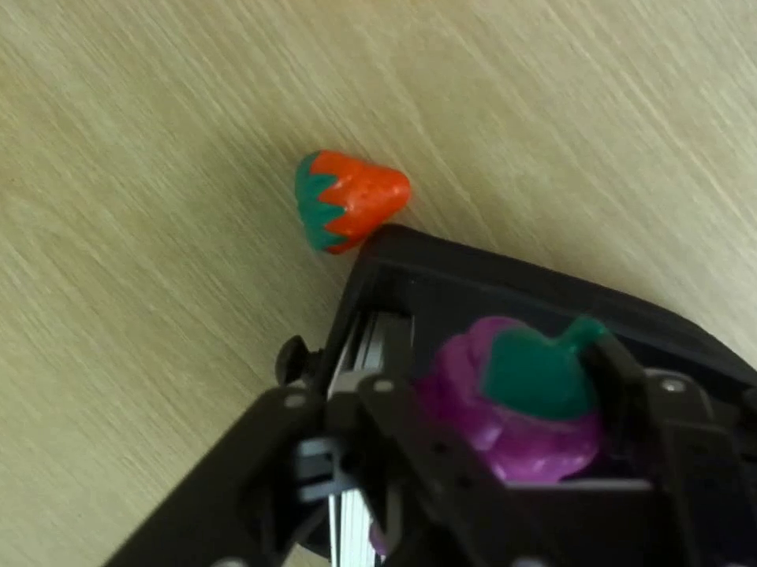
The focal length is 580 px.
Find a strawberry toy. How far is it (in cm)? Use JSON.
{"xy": [363, 197], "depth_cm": 23.7}
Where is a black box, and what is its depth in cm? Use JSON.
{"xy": [557, 280], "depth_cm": 26.1}
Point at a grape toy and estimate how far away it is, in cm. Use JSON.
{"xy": [494, 441], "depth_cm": 13.2}
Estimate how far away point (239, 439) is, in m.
0.10
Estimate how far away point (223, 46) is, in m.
0.26
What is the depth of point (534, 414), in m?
0.14
